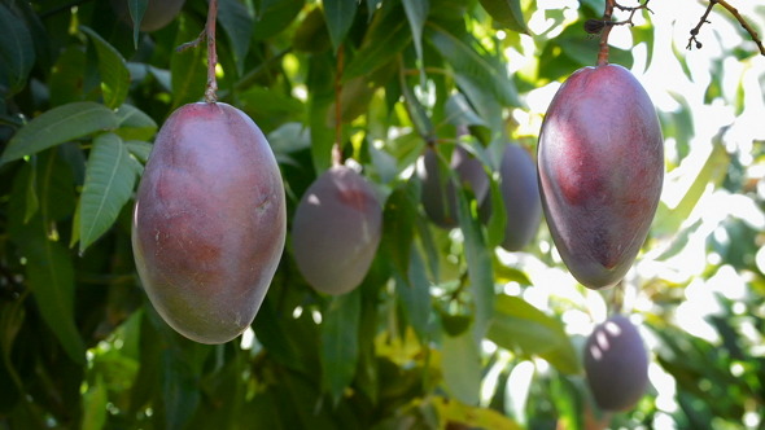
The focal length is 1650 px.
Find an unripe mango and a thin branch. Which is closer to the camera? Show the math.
Unripe mango: at (208, 222), depth ≈ 89.8 cm
Thin branch: at (337, 108), depth ≈ 135.6 cm
Compare the depths: 89.8 < 135.6
Closer to the camera: unripe mango
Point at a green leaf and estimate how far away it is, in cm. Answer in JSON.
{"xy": [47, 264], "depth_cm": 129.8}
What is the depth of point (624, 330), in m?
1.709
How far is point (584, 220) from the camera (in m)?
0.925
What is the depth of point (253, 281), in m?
0.914
